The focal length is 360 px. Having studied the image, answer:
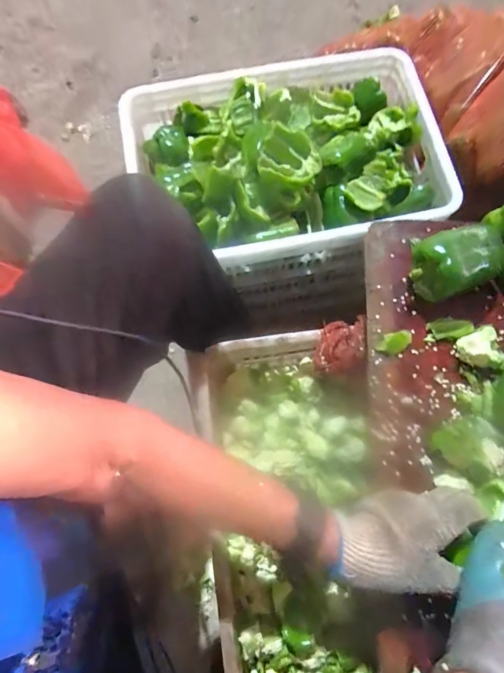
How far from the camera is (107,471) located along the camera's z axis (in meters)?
0.247

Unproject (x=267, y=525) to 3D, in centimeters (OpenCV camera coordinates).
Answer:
(1.3, 16.2, 28.8)

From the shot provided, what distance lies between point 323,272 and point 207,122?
0.341 m

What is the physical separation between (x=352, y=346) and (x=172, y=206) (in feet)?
0.964

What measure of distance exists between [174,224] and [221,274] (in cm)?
14.8

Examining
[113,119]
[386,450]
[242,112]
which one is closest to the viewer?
[386,450]

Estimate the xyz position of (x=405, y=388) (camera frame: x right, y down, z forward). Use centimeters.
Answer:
(18.3, 6.4, 41.6)

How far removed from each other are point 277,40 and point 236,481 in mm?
1393

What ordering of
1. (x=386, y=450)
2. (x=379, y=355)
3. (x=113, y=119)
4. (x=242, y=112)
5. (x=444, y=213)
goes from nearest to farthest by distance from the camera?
(x=386, y=450) < (x=379, y=355) < (x=444, y=213) < (x=242, y=112) < (x=113, y=119)

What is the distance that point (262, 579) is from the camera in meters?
0.465

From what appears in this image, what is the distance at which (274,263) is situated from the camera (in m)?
0.646

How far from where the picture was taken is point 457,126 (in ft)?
2.248

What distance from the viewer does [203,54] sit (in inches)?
46.93

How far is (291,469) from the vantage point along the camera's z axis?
486 mm

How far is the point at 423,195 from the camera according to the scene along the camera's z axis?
61.4cm

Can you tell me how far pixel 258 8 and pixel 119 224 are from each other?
41.20 inches

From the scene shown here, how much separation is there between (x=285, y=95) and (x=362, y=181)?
0.808 feet

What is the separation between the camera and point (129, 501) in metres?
0.262

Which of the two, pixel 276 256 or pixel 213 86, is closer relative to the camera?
pixel 276 256

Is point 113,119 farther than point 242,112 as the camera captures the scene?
Yes

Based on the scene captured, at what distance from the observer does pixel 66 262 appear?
49.5 centimetres

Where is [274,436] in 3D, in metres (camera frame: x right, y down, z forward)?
(0.035, 0.161, 0.545)

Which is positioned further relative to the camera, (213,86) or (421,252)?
(213,86)
